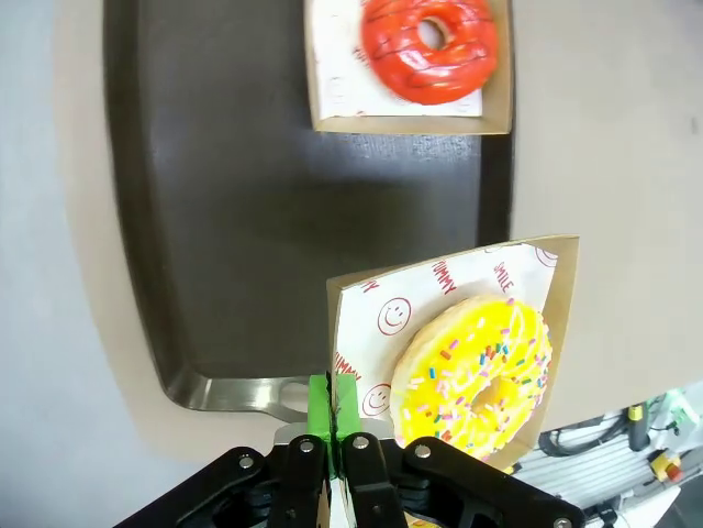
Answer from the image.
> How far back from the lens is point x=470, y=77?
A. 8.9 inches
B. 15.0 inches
A.
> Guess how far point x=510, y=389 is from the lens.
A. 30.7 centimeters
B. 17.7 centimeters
B.
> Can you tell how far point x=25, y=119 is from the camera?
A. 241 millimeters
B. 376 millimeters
A.
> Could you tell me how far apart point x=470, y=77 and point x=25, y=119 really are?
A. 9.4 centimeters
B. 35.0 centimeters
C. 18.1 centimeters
B.
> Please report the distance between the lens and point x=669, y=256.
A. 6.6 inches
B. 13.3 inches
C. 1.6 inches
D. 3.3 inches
B.
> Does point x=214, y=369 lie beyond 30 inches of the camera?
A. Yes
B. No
B.
